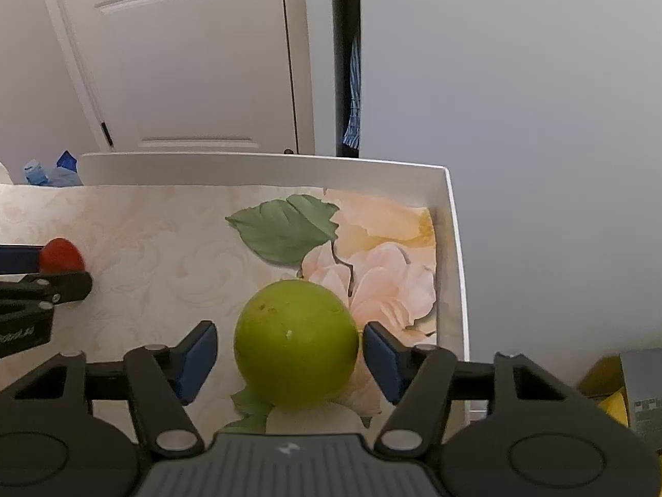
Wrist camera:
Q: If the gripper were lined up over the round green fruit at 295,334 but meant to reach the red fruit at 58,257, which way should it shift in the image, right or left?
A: Left
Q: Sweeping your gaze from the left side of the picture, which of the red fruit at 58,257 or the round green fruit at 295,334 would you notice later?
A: The round green fruit
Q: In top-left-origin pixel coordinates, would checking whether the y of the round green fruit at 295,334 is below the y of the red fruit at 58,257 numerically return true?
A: No
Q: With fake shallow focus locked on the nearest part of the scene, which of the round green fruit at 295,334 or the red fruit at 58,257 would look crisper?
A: The round green fruit
